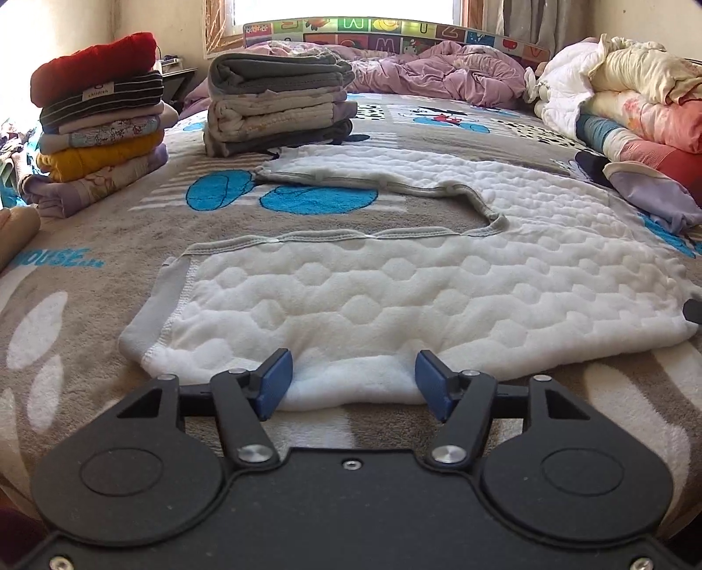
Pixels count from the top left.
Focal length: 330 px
The point at (282, 41) closer than the point at (107, 226)? Write 1 for yes and 0 for no.

0

Tell me the distance from the viewpoint to the point at (361, 88). Answer in centimeters. A rough figure will do. Number only.

121

Seen from the camera, which is farther off, the point at (556, 154) or the point at (521, 235)?

point at (556, 154)

Of the two, the point at (560, 326) and the point at (215, 47), which is closest to the camera?

point at (560, 326)

For the log: distance between the point at (215, 47) and the point at (556, 154)? Answer in centimeters. A rough figure will do. Number only.

181

